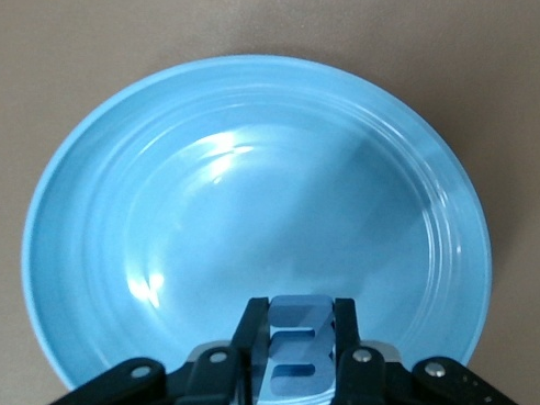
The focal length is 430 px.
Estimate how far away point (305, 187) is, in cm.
18.8
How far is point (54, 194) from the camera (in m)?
0.170
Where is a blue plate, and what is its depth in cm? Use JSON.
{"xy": [234, 179], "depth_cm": 18.7}
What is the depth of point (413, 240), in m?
0.194
